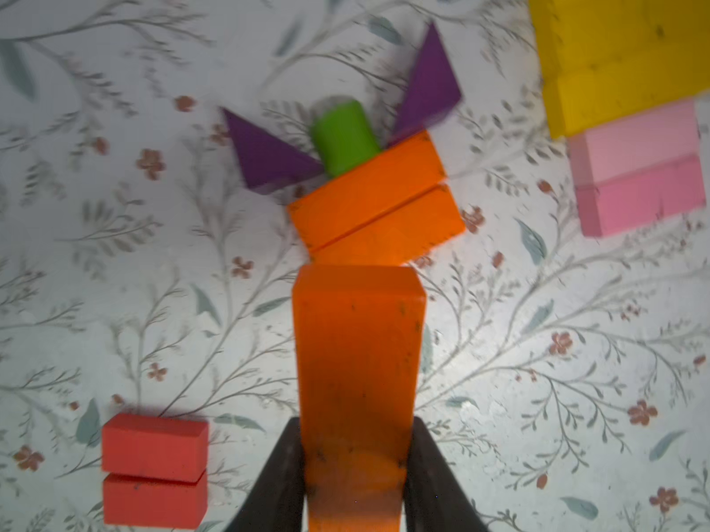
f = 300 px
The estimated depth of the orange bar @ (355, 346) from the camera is 2.6 in.
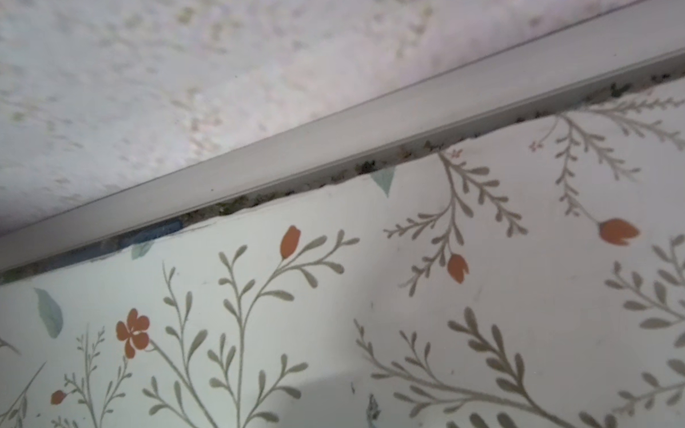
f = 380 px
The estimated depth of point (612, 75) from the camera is 4.2 in.
